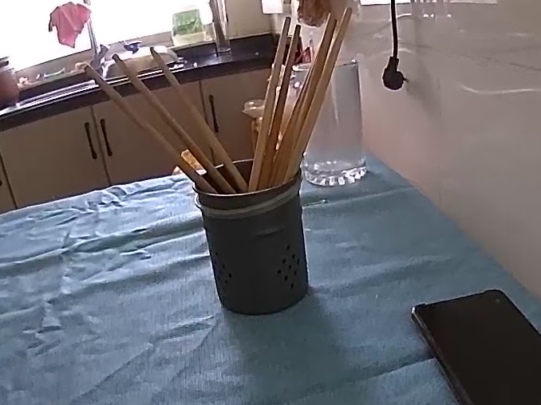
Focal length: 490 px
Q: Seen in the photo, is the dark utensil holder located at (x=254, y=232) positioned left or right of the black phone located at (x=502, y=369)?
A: left
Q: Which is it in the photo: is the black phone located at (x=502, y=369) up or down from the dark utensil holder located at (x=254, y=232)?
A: down
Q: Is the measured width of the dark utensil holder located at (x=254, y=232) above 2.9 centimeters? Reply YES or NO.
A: YES
